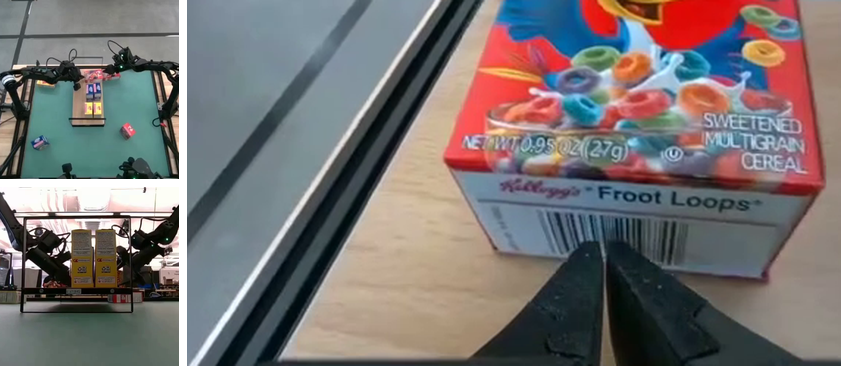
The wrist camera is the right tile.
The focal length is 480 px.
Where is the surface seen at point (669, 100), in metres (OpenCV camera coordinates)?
(0.033, -0.018, 0.098)

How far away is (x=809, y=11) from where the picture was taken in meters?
0.158

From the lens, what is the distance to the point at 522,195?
0.104 metres

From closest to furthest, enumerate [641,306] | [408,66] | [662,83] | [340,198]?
[641,306] < [662,83] < [340,198] < [408,66]

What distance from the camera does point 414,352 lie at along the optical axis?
121mm

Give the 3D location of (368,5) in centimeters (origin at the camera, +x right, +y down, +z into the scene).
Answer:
(-53.1, -65.8, 179.9)

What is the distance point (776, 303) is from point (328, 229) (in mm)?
151

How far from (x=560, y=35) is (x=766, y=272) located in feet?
0.250

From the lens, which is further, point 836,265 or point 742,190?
point 836,265

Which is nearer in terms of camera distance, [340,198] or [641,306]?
[641,306]

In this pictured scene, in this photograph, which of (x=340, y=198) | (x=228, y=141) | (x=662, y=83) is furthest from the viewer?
(x=228, y=141)

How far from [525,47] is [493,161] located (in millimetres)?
34

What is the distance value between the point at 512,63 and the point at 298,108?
5.297 ft

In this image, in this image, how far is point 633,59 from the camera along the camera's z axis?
0.106 meters

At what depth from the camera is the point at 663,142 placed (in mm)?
92

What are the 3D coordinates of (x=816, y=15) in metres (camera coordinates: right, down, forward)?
(0.106, -0.059, 0.156)

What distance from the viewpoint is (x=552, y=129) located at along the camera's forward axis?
0.329 feet

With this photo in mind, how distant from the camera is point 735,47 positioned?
10.2cm

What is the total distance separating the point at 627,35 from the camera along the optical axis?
111mm

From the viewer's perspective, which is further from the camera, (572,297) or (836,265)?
(836,265)

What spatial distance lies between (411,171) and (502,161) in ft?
0.204

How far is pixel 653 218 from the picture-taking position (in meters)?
0.100

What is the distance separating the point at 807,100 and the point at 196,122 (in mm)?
1883
